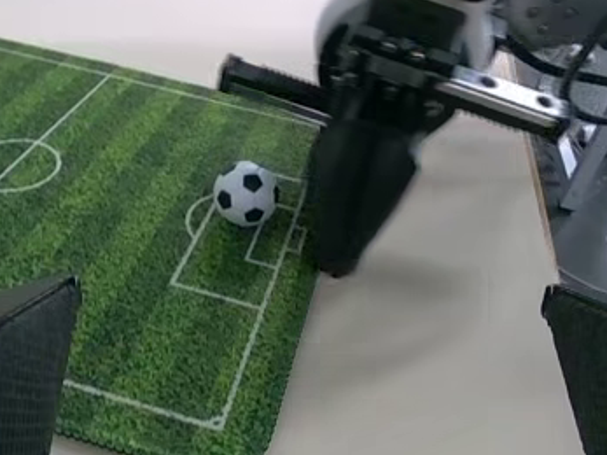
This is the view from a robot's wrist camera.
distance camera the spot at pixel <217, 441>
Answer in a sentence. The depth of the spot at pixel <217, 441> is 171 millimetres.
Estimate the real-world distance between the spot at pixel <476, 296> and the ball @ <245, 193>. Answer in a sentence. The distance separating the spot at pixel <476, 296> and the ball @ <245, 193> is roughly 87 millimetres.
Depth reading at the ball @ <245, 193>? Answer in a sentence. The camera's distance to the ball @ <245, 193> comes out to 239 millimetres.
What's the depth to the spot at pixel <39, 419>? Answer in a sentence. Looking through the camera, the spot at pixel <39, 419> is about 83 millimetres away.
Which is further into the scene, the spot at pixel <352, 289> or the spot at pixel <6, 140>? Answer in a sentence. Looking at the spot at pixel <352, 289> and the spot at pixel <6, 140>, the one further back is the spot at pixel <6, 140>.
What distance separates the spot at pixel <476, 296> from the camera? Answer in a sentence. In camera coordinates, the spot at pixel <476, 296> has a depth of 240 millimetres.
